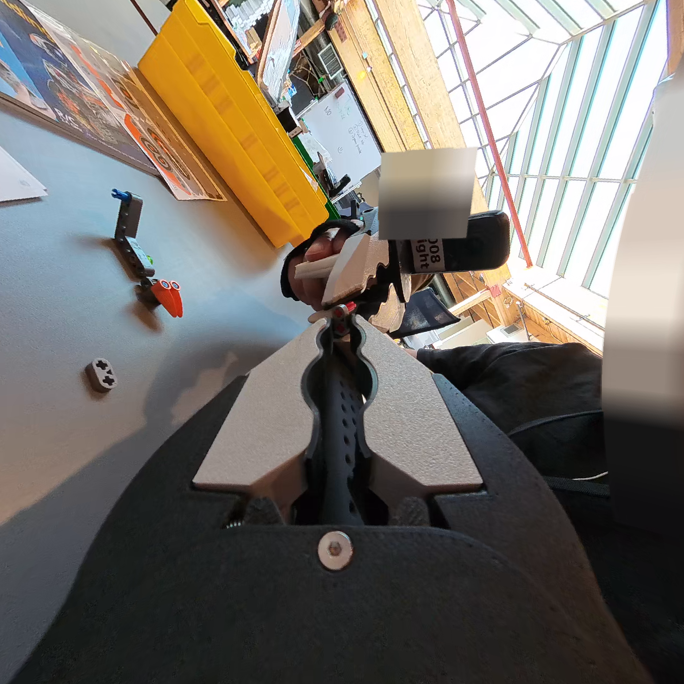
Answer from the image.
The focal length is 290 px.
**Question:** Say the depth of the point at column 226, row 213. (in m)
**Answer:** Approx. 0.375 metres

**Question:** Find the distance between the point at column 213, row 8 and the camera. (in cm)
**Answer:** Approx. 325.2 centimetres

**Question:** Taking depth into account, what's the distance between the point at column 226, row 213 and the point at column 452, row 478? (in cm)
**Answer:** Approx. 40.3 centimetres

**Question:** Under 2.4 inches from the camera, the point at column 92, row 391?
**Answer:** No

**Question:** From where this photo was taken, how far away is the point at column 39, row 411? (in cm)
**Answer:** Approx. 10.9 centimetres

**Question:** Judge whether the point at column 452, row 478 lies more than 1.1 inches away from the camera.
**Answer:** Yes

